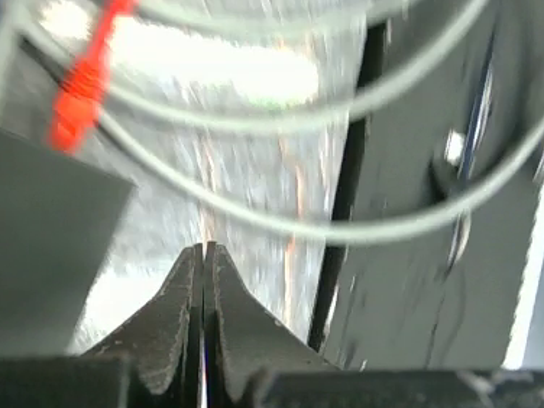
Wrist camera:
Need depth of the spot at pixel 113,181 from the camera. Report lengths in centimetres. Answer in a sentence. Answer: From the viewpoint of this photo, the spot at pixel 113,181 is 18.9 cm away.
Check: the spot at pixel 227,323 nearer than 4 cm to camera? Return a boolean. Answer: False
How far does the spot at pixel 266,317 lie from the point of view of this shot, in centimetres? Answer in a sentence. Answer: The camera is separated from the spot at pixel 266,317 by 9.9 cm.
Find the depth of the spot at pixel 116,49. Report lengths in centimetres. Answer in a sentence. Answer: The spot at pixel 116,49 appears at a camera distance of 21.1 cm.
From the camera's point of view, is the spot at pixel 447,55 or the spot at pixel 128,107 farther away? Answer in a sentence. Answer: Between the spot at pixel 128,107 and the spot at pixel 447,55, the object deeper in the scene is the spot at pixel 447,55.
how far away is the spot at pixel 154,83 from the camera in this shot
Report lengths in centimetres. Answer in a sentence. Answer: From where the picture was taken, the spot at pixel 154,83 is about 22.0 cm away.
